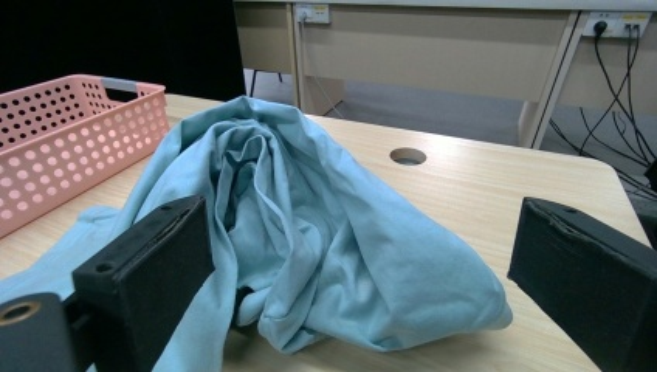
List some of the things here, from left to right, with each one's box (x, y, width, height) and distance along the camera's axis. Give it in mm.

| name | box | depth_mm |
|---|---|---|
| light blue cloth | [0, 98, 511, 272] | 256 |
| pink plastic basket | [0, 74, 169, 163] | 372 |
| white power outlet | [583, 11, 68, 26] | 1170 |
| black power plug | [593, 20, 14, 19] | 1199 |

